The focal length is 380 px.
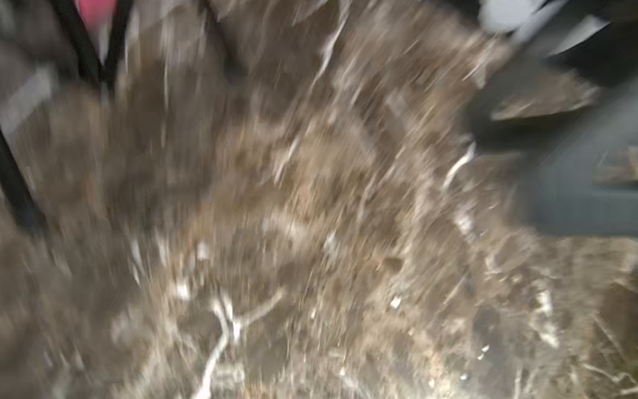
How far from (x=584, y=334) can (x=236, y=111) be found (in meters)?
0.36

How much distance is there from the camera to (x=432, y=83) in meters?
0.41

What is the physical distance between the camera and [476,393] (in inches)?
11.31

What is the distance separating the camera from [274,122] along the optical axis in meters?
0.36

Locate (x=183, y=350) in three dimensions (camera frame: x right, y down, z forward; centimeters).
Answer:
(-9.8, 10.1, 26.5)

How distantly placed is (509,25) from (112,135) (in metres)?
0.46

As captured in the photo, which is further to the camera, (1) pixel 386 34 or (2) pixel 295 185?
(1) pixel 386 34

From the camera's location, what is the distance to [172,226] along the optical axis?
0.983ft

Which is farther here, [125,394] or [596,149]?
[125,394]

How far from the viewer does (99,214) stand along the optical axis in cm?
29.4

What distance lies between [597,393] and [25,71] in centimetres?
54.5

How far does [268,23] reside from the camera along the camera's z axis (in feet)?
1.32

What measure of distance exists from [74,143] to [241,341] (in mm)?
206

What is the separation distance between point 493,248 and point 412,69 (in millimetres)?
192

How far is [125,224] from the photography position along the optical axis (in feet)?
0.96

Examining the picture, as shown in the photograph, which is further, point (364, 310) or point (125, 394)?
point (364, 310)

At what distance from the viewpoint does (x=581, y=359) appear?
31.3cm

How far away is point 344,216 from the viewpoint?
329mm

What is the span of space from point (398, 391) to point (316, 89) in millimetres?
264

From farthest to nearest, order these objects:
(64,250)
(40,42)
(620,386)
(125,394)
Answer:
(40,42)
(620,386)
(64,250)
(125,394)

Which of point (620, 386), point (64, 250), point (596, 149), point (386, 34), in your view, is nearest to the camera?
point (596, 149)

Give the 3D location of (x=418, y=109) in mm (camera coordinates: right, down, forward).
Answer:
(100, -84, 392)

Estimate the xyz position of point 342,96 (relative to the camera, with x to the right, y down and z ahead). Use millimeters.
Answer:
(22, -95, 382)
